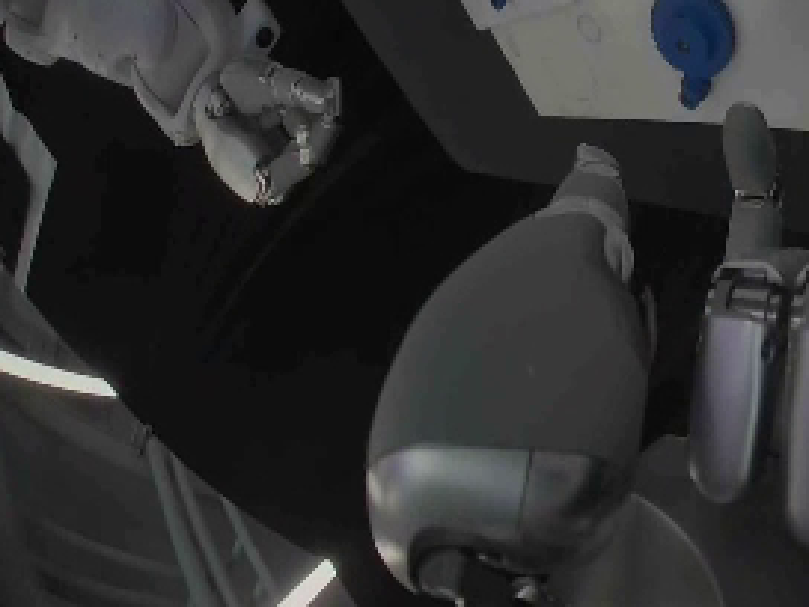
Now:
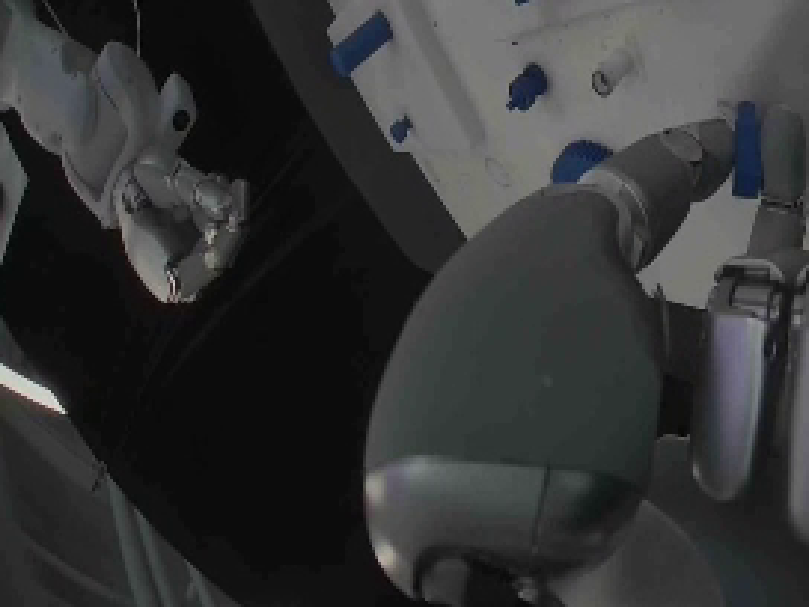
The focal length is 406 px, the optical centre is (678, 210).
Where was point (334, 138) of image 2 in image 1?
[392, 48]
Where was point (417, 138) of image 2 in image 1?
[513, 5]
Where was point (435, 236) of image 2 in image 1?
[500, 123]
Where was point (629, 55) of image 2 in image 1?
out of view
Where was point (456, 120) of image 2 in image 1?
out of view
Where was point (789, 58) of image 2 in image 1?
out of view
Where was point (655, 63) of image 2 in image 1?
out of view
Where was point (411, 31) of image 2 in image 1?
out of view
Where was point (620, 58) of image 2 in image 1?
out of view
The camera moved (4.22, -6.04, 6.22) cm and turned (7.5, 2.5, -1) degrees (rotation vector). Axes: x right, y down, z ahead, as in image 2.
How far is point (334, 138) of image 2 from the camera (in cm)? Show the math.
Match in image 1: (392, 48)
Lens distortion: too large to triangulate
Depth by eye: about 49.7 cm
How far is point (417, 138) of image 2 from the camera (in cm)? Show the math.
Match in image 1: (513, 5)
Lens distortion: too large to triangulate
Depth by eye: about 27.5 cm
